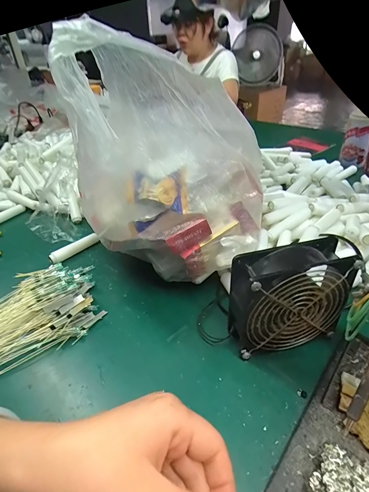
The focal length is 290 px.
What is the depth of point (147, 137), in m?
0.275
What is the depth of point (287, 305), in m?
0.280
